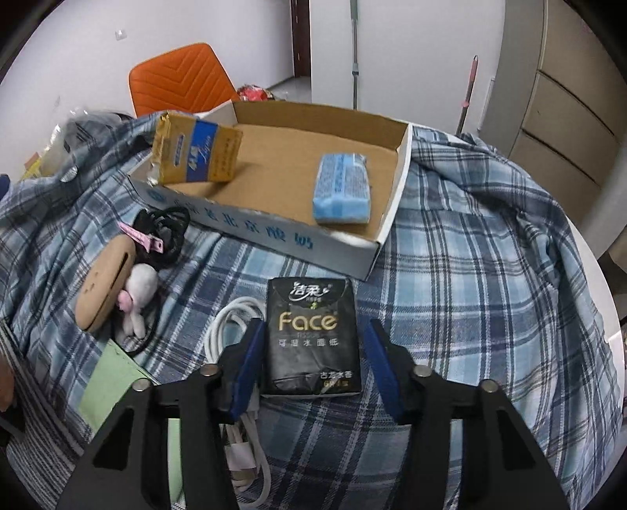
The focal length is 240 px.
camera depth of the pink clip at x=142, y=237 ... 150 mm.
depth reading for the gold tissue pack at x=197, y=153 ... 167 mm.
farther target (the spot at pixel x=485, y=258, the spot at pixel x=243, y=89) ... The spot at pixel x=243, y=89.
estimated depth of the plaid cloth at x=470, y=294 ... 146 mm.
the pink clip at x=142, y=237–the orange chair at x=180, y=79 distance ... 843 mm.
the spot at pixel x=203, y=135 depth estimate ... 164 mm.
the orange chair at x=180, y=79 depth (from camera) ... 577 mm.
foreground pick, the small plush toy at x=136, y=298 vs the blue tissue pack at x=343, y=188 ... The small plush toy.
